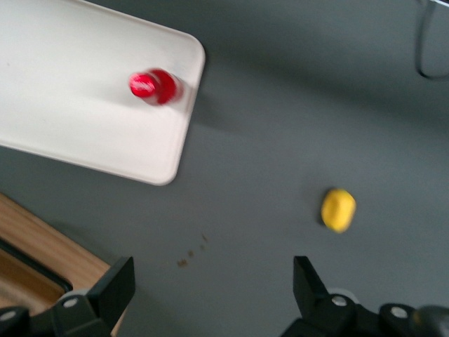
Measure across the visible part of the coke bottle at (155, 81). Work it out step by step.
Physical size ≈ 4.6 cm
Edge pixels: (155, 68), (155, 104)
Size in pixels = 104 − 68 = 36 px
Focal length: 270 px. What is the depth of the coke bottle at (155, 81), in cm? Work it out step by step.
Depth = focal length × physical size ÷ size in pixels = 270 × 4.6 ÷ 36 = 34.5 cm
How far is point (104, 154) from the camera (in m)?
0.487
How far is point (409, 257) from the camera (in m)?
0.596
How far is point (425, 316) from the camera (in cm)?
8.8
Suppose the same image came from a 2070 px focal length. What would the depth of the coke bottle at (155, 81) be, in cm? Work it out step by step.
Depth = focal length × physical size ÷ size in pixels = 2070 × 4.6 ÷ 36 = 264.5 cm
